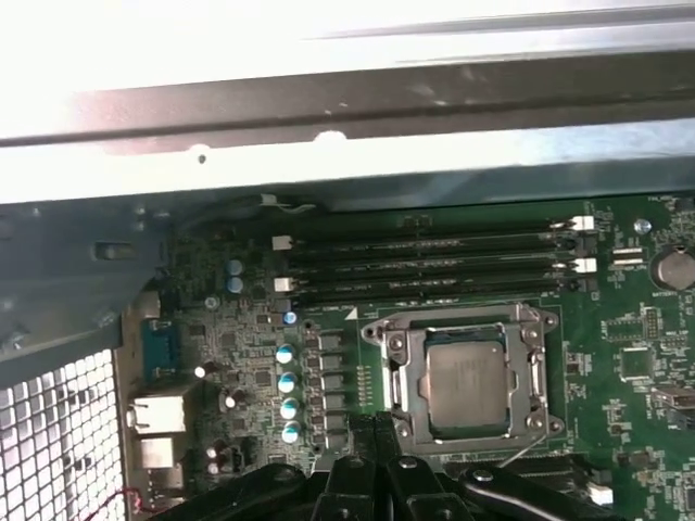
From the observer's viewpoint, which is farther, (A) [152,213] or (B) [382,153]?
(A) [152,213]

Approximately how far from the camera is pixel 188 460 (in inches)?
8.64

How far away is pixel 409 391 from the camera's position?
0.22 metres

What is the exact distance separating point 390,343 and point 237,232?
0.10m

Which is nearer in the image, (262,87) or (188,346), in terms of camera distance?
(262,87)

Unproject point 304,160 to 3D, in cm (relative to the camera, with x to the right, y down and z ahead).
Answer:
(-0.7, -1.9, 7.6)

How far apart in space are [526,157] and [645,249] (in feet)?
0.64

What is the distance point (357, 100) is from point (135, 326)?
0.18 metres

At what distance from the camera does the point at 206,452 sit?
0.22 meters

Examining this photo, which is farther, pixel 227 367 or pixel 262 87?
pixel 227 367

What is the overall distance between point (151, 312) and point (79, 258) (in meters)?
0.08

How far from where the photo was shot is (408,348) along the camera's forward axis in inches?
8.61

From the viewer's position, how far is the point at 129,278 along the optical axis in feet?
0.53

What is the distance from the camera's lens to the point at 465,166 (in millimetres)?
76

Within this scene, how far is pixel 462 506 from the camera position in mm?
88

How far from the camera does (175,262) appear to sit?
0.742 feet

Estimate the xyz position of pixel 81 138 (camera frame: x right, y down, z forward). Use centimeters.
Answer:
(-4.7, -2.3, 7.6)
